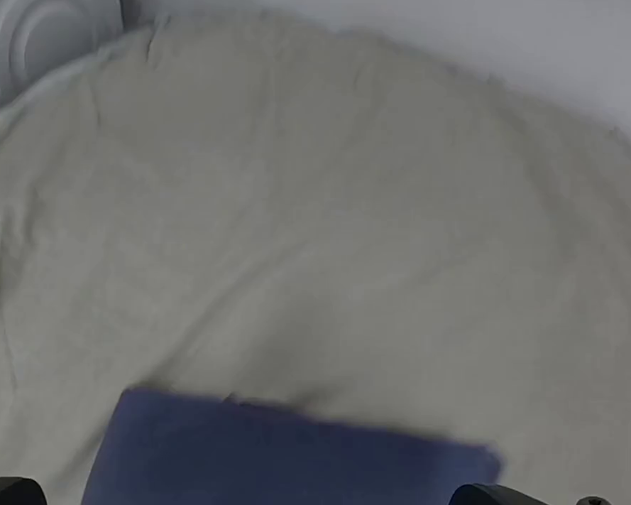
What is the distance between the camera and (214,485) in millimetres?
197

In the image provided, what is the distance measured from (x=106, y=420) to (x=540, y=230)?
1.458ft

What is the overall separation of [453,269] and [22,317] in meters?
0.361

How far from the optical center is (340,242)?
348 mm

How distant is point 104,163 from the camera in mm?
385

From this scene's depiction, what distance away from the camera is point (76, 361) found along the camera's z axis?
9.40 inches

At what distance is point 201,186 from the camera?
0.374 meters

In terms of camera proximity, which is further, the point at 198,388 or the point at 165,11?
the point at 165,11

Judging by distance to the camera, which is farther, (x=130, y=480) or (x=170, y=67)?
(x=170, y=67)

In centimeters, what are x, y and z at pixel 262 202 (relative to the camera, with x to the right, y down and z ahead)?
(-4.8, -4.6, 36.8)

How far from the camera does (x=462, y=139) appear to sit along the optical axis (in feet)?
1.688

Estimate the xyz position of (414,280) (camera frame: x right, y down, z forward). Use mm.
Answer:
(83, 23, 332)

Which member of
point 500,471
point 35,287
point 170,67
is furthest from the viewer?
point 170,67

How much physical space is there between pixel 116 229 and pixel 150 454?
0.667ft

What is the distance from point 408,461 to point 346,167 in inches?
11.57

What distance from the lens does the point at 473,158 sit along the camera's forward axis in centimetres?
48.6

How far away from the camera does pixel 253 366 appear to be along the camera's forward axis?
26.1cm

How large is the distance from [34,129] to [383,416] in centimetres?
51.8

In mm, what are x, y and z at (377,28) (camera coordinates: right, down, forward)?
(167, -545, 894)

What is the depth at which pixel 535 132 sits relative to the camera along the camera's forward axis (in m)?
0.593

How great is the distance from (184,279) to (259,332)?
7.4cm

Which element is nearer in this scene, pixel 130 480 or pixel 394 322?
pixel 130 480

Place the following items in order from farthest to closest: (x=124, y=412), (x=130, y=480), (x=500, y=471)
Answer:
(x=500, y=471) → (x=124, y=412) → (x=130, y=480)
